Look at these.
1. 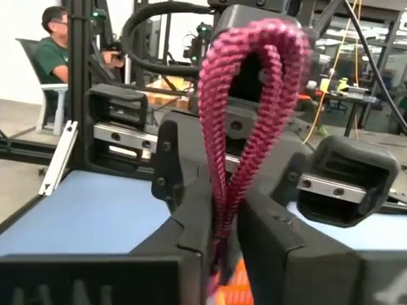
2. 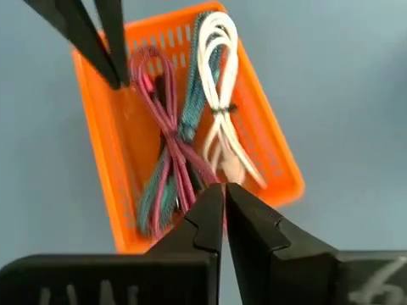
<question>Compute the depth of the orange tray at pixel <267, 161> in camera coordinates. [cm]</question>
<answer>18.0 cm</answer>
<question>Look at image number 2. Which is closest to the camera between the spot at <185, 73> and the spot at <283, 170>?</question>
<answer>The spot at <283, 170></answer>
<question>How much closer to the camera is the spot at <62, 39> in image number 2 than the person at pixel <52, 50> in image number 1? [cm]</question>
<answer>150.0 cm</answer>
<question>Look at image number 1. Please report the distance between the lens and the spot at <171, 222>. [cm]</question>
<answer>7.3 cm</answer>
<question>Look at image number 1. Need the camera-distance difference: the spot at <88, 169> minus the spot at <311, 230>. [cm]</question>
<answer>49.1 cm</answer>
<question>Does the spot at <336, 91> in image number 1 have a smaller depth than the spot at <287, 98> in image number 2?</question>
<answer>Nope</answer>
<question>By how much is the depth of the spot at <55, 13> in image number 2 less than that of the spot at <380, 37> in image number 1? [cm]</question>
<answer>400.0 cm</answer>
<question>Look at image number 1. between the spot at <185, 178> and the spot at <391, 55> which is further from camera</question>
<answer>The spot at <391, 55></answer>
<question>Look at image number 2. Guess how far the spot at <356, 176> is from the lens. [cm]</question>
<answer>21.2 cm</answer>
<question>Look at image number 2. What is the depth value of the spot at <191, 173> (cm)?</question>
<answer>17.4 cm</answer>
